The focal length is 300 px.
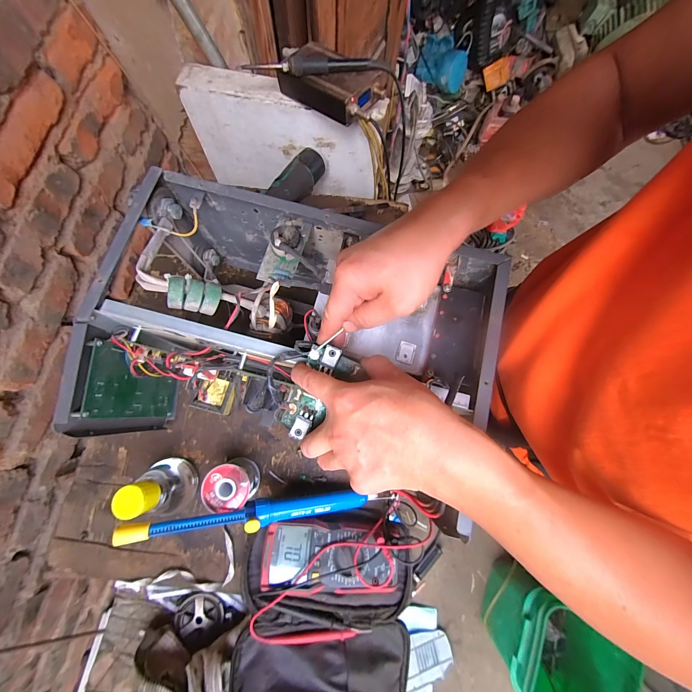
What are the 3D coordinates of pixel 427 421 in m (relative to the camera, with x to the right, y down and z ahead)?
(0.056, 0.052, 0.203)

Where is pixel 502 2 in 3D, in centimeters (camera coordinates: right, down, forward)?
(67.5, -148.1, 128.6)

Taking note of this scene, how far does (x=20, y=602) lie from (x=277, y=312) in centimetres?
73.9

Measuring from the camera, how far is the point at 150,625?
415 mm

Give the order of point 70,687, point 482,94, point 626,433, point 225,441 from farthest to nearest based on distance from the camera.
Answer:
1. point 482,94
2. point 70,687
3. point 225,441
4. point 626,433

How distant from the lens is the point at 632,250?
22.5cm

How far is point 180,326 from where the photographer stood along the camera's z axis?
314mm

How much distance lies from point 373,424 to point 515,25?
2075 millimetres

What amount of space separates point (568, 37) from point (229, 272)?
2.164m

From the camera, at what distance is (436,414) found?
8.07 inches

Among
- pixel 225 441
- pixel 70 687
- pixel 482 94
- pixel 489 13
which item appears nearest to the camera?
pixel 225 441

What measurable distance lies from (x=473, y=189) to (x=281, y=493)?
460 millimetres

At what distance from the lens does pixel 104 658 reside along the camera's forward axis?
40.6cm

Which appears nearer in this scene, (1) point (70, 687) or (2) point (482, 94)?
(1) point (70, 687)

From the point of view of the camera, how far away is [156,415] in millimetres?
436

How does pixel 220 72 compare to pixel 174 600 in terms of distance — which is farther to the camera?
pixel 220 72

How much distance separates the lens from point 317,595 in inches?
15.75

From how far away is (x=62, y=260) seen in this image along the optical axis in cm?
52.3

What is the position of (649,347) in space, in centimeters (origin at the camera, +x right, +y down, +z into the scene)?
(20.4, 0.1, 20.0)

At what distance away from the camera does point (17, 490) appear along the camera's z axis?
507 mm

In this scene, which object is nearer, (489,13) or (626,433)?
(626,433)

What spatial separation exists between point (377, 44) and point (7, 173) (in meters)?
1.116

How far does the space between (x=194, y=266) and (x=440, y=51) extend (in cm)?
159.6
